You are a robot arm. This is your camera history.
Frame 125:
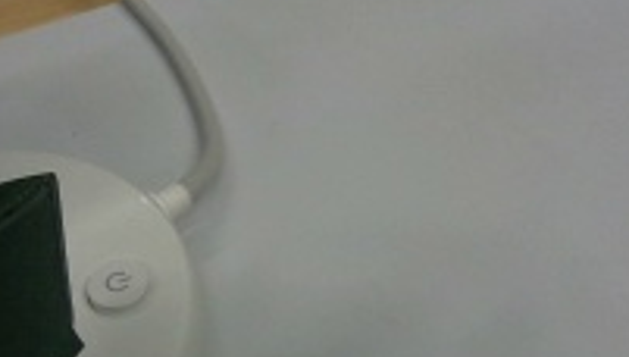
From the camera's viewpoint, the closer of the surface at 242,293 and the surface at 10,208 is the surface at 10,208.
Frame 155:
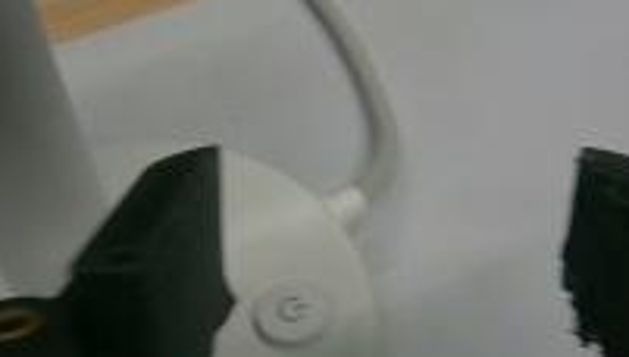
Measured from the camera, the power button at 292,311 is 14 centimeters away.
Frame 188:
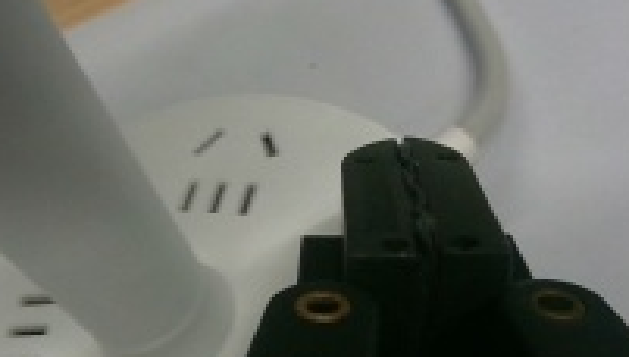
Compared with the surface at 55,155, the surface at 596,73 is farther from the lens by 9 centimeters.
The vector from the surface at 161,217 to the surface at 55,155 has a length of 2 centimeters.
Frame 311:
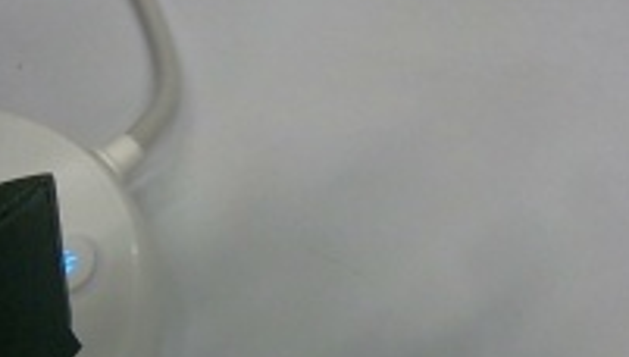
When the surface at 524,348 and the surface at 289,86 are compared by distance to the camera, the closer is the surface at 524,348.
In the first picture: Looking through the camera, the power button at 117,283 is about 17 centimeters away.
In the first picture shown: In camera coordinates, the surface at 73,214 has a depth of 18 centimeters.
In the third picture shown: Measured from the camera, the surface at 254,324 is 11 centimeters away.
